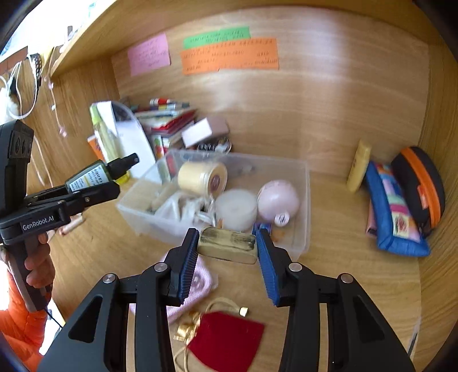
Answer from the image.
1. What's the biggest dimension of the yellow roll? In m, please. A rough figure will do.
0.09
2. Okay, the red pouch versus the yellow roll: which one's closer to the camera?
red pouch
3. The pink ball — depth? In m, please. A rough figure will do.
0.23
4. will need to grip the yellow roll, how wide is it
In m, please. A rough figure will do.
0.06
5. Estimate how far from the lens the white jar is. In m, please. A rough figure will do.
0.25
